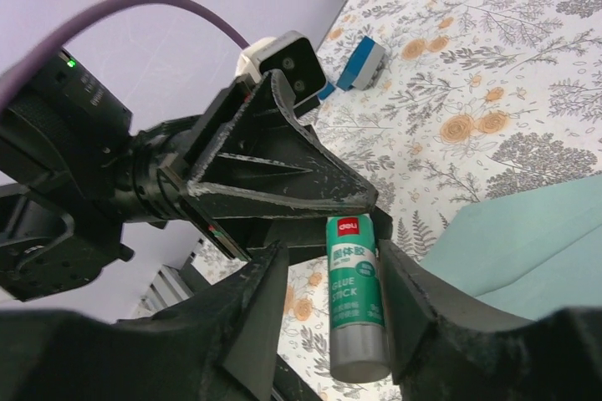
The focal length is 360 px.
<question>How far forward, along the gripper's axis, is the envelope from the tips of the jaws?</question>
<answer>Roughly 3.4 inches ahead of the tips.</answer>
<question>Does reaching the envelope mean moving the hand left or right?</question>
<answer>The envelope? right.</answer>
<question>Is the glue stick at a distance of less than 3.9 inches from the tips of the gripper fingers?</question>
<answer>yes</answer>
